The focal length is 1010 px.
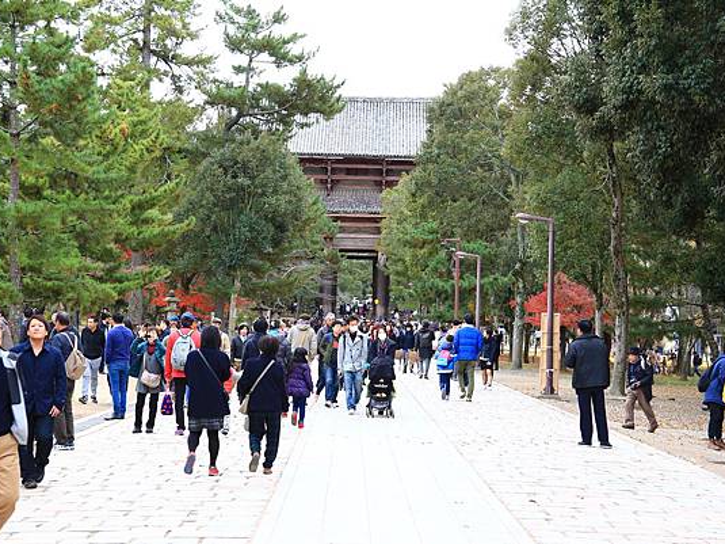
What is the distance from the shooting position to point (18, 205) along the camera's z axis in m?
18.9

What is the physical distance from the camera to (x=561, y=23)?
27.4m

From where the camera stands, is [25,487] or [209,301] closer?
[25,487]

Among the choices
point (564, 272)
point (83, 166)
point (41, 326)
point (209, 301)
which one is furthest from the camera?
point (209, 301)

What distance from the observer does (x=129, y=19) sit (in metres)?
33.8

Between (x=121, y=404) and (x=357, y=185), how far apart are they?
47550mm

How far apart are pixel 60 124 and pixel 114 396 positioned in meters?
6.35

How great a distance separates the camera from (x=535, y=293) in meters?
42.2

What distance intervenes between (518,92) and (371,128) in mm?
37415

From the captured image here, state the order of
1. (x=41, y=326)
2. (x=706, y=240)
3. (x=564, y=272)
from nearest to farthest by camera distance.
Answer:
(x=41, y=326), (x=706, y=240), (x=564, y=272)

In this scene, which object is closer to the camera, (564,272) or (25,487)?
(25,487)

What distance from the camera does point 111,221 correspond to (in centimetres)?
2376

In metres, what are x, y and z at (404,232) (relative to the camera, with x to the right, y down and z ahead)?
(1.96, -1.84, 47.06)

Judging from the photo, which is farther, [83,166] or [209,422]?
[83,166]

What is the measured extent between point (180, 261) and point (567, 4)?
17014 millimetres

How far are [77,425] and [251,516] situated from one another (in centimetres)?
731

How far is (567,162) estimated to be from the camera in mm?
28848

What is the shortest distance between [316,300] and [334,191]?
1495 centimetres

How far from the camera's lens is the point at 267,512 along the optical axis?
27.4 ft

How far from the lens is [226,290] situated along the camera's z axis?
36635 millimetres

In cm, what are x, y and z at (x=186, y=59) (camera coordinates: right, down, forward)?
(-613, -740, 3501)

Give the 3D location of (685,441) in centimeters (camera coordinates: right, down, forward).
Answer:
(522, 274, 1629)

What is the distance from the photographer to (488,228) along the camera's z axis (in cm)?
4115
